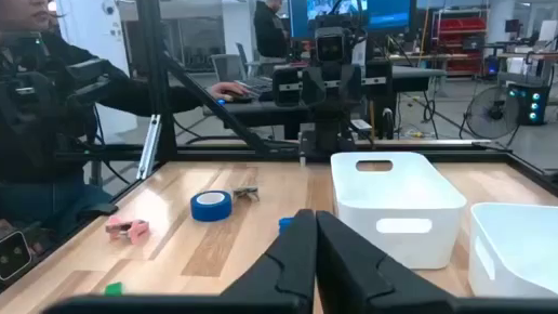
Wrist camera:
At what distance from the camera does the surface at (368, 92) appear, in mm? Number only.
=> 622
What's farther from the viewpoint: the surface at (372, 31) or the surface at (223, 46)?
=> surface at (223, 46)
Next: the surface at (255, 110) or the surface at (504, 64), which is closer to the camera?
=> surface at (255, 110)
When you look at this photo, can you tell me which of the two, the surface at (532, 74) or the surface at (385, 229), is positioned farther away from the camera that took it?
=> surface at (532, 74)
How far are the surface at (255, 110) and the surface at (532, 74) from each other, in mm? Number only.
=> 4500
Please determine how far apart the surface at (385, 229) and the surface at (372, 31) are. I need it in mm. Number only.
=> 842
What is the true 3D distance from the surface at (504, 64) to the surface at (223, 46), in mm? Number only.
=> 3445
